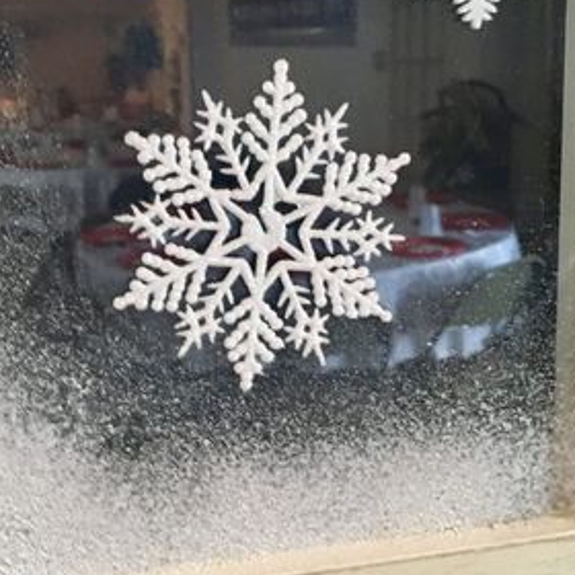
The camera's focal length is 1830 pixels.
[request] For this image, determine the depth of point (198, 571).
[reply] ~662 millimeters.
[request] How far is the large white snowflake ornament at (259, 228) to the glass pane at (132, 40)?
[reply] ~81 millimeters.
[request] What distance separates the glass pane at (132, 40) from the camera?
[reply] ~622 millimeters.
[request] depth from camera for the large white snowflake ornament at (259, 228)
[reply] ~647 millimeters.
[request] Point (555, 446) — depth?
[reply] ~694 millimeters.
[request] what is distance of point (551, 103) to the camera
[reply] ~670 millimeters.
